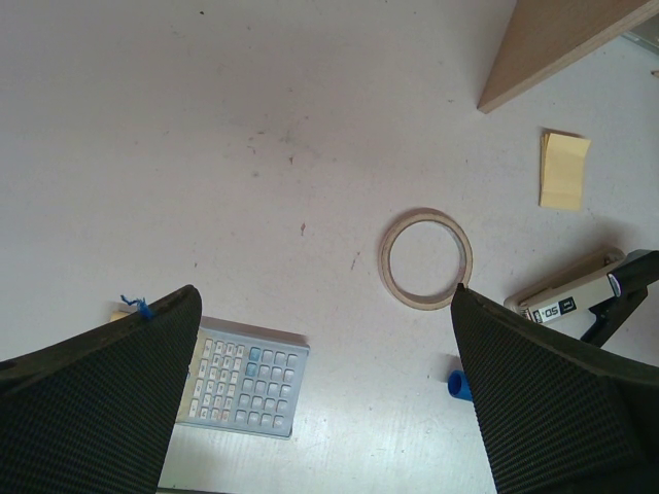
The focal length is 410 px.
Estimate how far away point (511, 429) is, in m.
0.102
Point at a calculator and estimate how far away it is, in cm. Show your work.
Pixel: (243, 383)
Edge pixels: (233, 430), (253, 334)
Span in pixels = √((253 - 233)² + (430 - 334)²) = 98 px
Real span ≈ 8.1 cm
Distance = focal length · real span / span in pixels = 410 · 8.1 / 98 = 33.9 cm
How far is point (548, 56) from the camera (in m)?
0.318
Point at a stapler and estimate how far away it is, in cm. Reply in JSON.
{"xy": [608, 283], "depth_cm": 37.5}
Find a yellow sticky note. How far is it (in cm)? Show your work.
Pixel: (563, 151)
Edge pixels: (556, 207), (566, 136)
Span in pixels = √((566 - 556)² + (207 - 136)²) = 72 px
Real span ≈ 7.5 cm
Distance = focal length · real span / span in pixels = 410 · 7.5 / 72 = 42.7 cm
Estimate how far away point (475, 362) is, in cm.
12.7
